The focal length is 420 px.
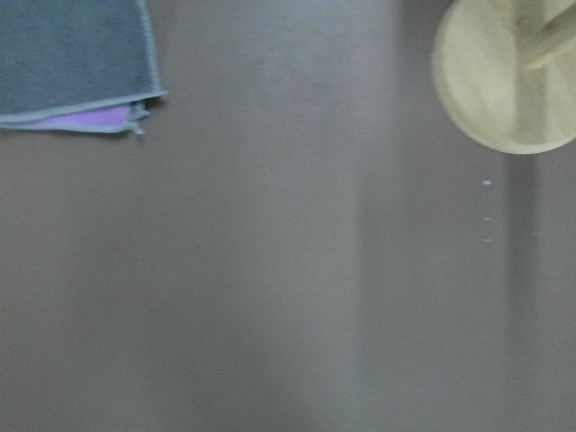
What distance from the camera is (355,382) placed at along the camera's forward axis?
12.81 inches

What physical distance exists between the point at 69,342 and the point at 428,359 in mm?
275

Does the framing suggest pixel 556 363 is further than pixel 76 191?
Yes

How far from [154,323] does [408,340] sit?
7.74 inches

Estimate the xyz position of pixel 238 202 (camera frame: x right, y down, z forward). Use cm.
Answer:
(-3.8, -0.9, 31.9)

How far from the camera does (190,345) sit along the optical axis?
317 mm

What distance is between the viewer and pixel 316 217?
0.32 meters

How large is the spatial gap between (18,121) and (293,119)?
196 mm

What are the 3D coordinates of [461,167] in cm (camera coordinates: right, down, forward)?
(13.6, -3.7, 32.9)

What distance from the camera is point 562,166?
337 mm

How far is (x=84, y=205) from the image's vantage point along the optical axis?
311mm

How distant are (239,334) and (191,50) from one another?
0.22 meters

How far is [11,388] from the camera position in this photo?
0.30 meters

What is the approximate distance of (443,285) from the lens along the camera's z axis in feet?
1.08

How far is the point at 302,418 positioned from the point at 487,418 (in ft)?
0.48

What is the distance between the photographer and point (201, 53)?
0.32 metres

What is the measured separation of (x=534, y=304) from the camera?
333 mm

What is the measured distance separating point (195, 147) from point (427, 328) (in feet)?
0.75

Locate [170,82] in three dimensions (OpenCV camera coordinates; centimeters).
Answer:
(-9.0, -10.1, 31.6)

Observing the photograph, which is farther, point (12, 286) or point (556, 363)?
point (556, 363)
